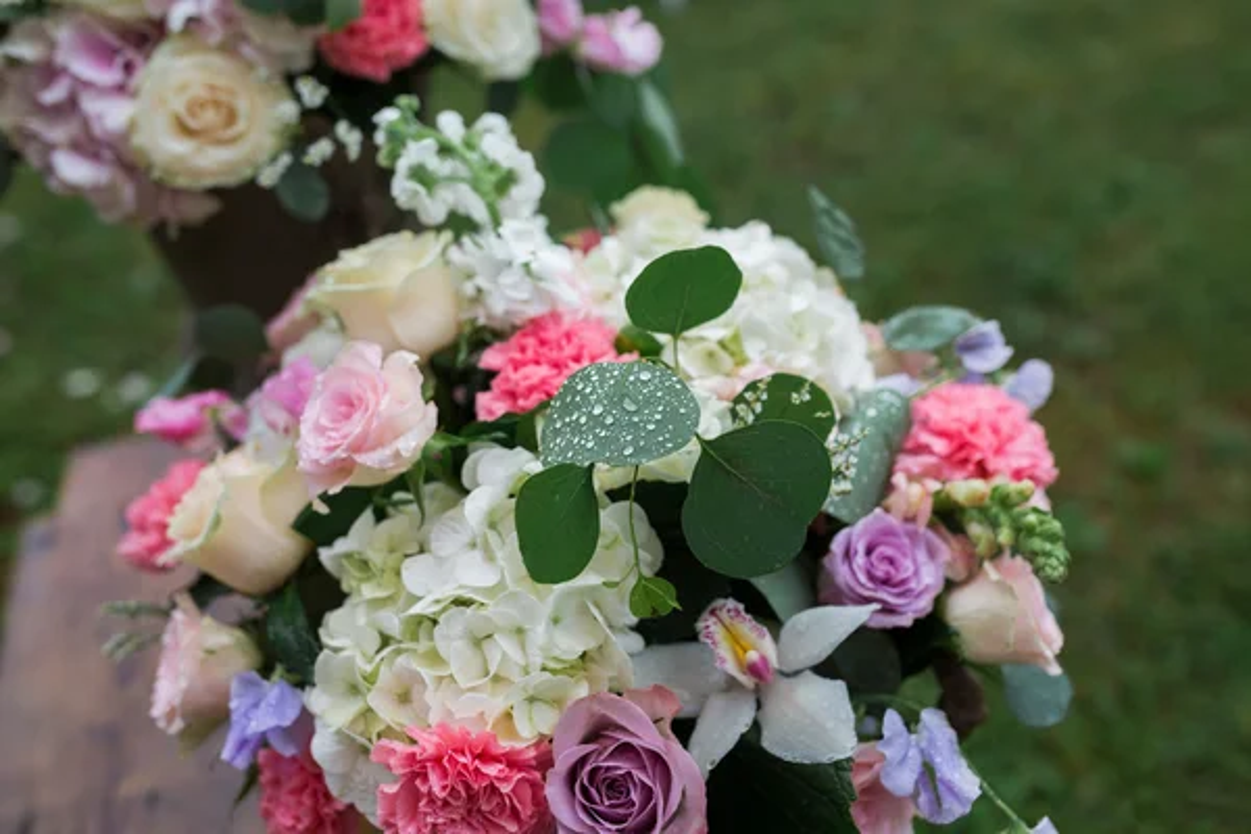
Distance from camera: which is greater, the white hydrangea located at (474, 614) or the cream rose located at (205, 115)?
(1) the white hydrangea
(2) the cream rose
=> 2
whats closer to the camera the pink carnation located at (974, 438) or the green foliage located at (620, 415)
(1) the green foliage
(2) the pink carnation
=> 1
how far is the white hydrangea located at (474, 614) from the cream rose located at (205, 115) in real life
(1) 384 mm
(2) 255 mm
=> 1
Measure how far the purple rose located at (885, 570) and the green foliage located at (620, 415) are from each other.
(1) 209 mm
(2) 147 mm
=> 2
